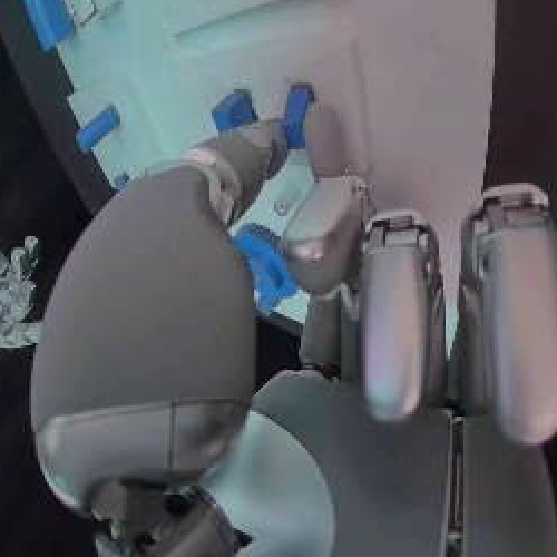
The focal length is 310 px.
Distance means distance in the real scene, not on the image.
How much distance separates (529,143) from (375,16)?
74 mm

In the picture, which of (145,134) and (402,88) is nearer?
(402,88)

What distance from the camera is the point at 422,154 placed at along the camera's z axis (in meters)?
0.115

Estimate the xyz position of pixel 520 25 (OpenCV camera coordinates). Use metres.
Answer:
(0.082, -0.063, 0.064)

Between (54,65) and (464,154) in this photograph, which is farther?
(54,65)

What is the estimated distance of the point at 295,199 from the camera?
6.72 inches

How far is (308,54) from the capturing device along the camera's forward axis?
0.107 meters

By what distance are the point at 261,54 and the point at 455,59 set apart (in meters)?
0.082

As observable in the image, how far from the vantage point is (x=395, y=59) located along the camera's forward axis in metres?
0.095

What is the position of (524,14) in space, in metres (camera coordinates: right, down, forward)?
(0.082, -0.065, 0.061)

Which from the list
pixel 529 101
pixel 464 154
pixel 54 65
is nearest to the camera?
pixel 529 101

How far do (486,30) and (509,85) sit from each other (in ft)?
0.064

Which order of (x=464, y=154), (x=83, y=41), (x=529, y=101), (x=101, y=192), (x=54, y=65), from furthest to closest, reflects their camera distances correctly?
(x=101, y=192) → (x=54, y=65) → (x=83, y=41) → (x=464, y=154) → (x=529, y=101)

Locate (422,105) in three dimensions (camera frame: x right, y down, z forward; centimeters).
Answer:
(5.7, -5.3, 10.2)

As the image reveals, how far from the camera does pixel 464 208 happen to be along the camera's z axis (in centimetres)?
12.0

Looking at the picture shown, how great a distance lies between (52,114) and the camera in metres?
0.372

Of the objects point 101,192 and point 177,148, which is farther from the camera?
point 101,192

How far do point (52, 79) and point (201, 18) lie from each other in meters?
0.330

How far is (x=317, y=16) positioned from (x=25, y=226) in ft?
3.770

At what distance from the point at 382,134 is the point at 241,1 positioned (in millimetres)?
77

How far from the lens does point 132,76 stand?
0.621 ft

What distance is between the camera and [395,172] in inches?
5.05

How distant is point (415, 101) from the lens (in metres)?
0.102
